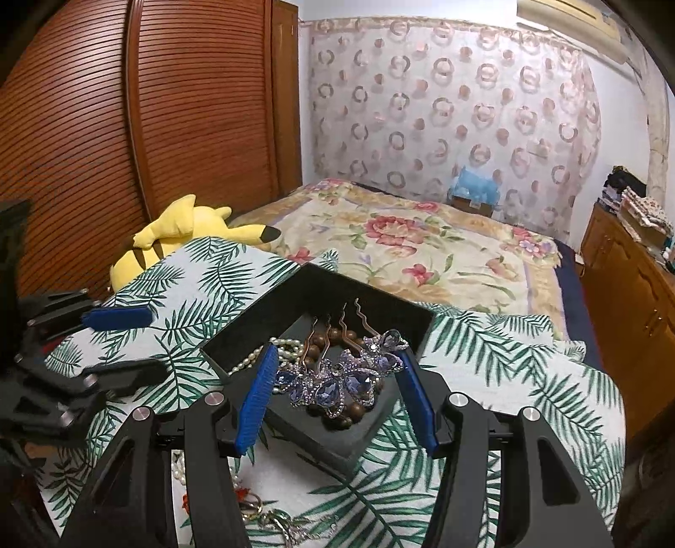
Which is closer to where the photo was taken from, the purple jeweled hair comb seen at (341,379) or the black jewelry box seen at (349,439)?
the purple jeweled hair comb
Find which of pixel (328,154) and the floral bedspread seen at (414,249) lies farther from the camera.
pixel (328,154)
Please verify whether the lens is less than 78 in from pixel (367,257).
yes
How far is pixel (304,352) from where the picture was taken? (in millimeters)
217 mm
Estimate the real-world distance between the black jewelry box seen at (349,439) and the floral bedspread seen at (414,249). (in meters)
0.839 m
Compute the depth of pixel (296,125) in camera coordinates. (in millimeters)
1978 mm
